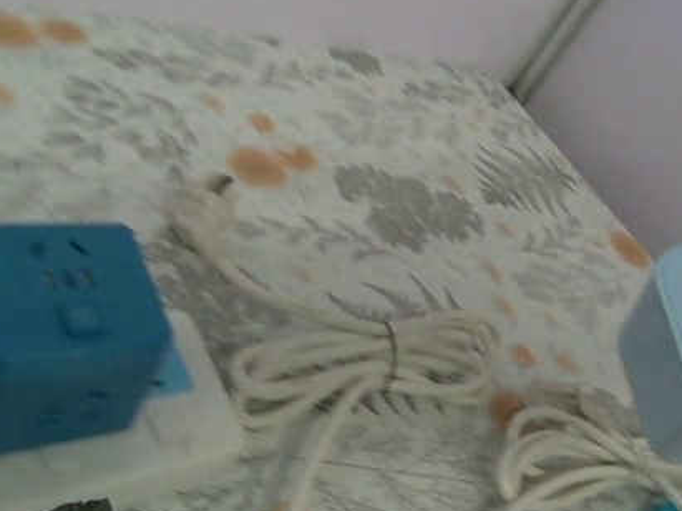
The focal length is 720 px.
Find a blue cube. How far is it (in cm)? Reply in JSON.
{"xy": [57, 322], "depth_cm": 23.4}
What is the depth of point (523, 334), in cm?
50.8
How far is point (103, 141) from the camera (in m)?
0.432
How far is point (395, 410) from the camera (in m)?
0.403
